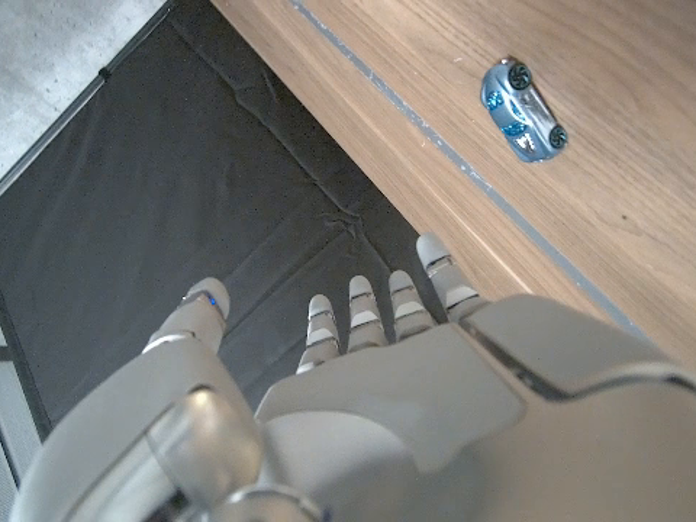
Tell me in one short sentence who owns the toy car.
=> I can't tell who owns it from the photo.
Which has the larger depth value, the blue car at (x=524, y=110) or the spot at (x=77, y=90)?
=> the spot at (x=77, y=90)
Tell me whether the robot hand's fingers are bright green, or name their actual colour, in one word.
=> Grey
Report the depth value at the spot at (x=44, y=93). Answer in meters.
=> 0.836 m
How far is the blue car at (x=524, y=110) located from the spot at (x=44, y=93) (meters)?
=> 1.196 m
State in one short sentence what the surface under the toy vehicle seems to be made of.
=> It seems to be made of wood or a wood-look laminate.
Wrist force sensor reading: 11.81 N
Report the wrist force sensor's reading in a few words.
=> 11.81 N
